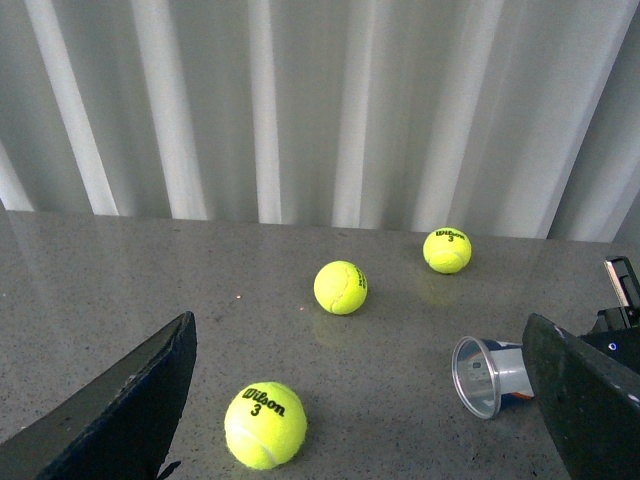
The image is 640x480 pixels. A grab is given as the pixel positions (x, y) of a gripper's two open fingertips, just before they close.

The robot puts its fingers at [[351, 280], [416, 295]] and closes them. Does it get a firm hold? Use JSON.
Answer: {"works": false, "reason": "finger_hits_object"}

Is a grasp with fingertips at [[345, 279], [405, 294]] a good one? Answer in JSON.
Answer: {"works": false, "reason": "finger_hits_object"}

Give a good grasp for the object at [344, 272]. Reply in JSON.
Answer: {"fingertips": [[309, 282], [373, 295]]}

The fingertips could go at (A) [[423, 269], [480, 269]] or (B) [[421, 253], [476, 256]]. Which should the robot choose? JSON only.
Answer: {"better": "B", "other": "misses"}

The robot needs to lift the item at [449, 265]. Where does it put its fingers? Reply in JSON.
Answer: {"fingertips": [[421, 253], [473, 251]]}

